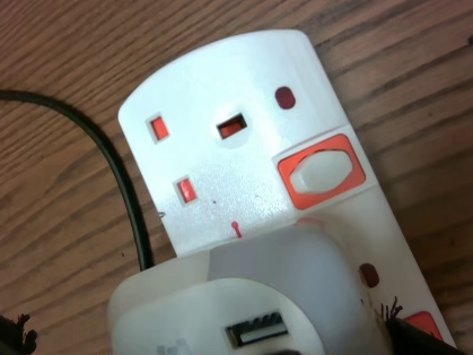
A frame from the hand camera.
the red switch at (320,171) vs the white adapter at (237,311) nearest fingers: The white adapter.
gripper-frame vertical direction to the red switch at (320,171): Up.
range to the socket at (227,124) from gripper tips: 6 centimeters.
